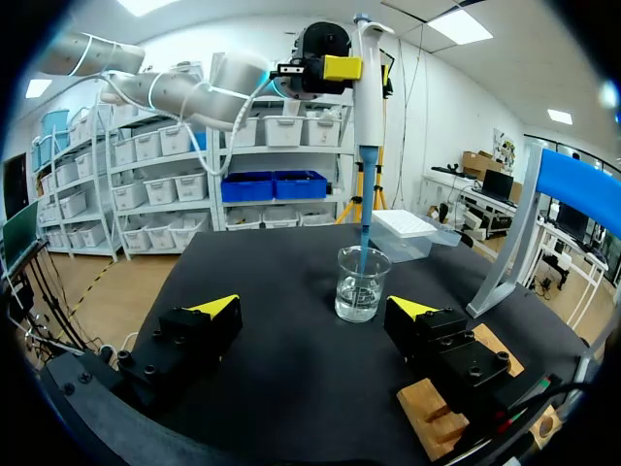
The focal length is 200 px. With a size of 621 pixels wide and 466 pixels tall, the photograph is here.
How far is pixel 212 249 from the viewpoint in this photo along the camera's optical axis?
1.302 ft

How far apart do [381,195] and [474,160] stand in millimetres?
1823

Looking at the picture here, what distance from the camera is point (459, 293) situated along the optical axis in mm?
274

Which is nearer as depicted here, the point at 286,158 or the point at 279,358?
the point at 279,358

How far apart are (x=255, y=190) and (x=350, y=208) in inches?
30.98

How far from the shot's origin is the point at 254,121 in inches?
53.94

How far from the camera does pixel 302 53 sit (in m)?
0.197

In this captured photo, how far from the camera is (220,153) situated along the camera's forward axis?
1398mm

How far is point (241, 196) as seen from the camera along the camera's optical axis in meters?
1.516

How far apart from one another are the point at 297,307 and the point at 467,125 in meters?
3.611

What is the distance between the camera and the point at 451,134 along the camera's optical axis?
7.515ft

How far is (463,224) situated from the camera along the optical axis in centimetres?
228.8

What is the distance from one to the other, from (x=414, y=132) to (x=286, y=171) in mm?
1692

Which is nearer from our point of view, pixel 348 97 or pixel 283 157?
pixel 348 97

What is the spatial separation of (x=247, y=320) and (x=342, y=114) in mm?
2030

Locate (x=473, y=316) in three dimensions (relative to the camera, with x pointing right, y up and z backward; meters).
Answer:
(0.239, -0.134, -0.219)

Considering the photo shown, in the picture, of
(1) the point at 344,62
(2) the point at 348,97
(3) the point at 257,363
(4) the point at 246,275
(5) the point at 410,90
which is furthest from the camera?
(5) the point at 410,90

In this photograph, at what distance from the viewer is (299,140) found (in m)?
1.449

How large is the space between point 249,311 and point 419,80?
9.925 feet

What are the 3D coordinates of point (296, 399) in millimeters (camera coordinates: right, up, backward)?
(-17, -161, -141)

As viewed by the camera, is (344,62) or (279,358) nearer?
(344,62)

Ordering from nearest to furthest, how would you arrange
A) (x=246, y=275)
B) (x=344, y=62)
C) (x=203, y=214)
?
1. (x=344, y=62)
2. (x=246, y=275)
3. (x=203, y=214)

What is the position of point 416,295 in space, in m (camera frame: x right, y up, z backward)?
(0.161, -0.108, -0.283)
